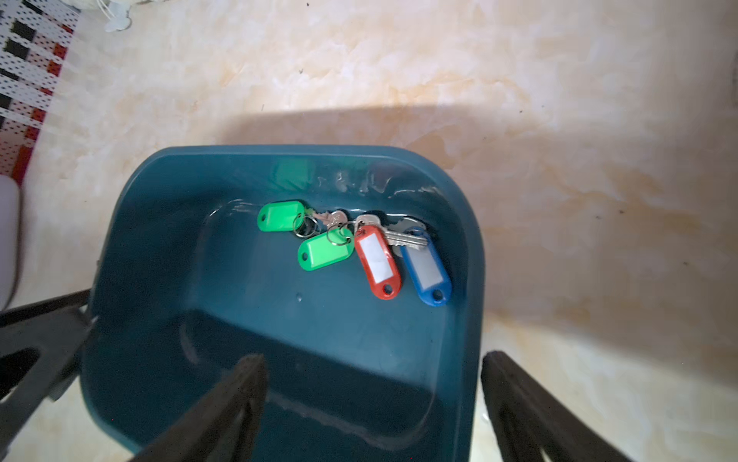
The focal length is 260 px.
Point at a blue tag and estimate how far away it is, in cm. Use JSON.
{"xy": [424, 263], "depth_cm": 15.8}
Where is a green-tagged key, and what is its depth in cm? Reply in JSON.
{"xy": [319, 254], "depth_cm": 18.4}
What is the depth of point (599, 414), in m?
0.129
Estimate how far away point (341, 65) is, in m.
0.219
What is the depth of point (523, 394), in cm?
7.7
